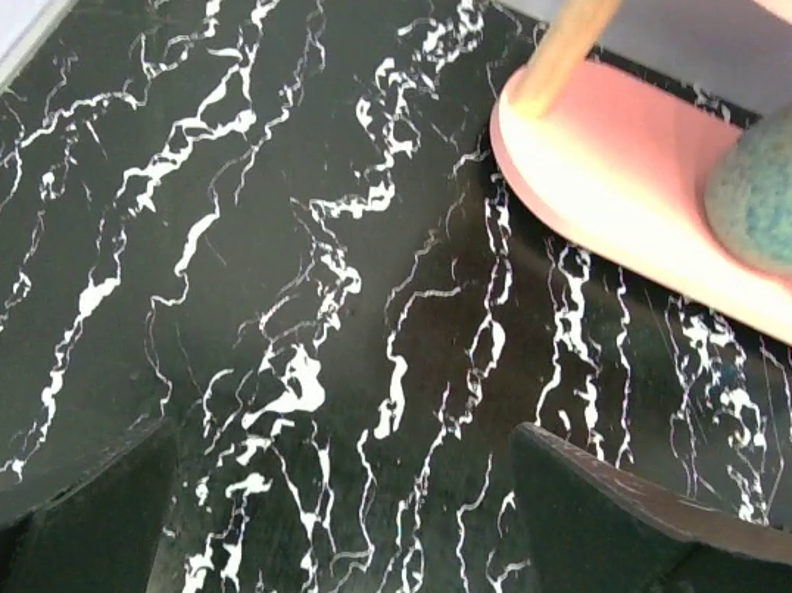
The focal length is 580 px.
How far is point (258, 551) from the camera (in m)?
0.285
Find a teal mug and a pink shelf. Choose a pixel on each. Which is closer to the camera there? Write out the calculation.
Teal mug: at (775, 190), depth ≈ 35.5 cm
Pink shelf: at (613, 177), depth ≈ 40.6 cm
Comparison: 35.5 < 40.6
Closer to the camera: teal mug
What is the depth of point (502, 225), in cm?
40.6
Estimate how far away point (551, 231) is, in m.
0.415
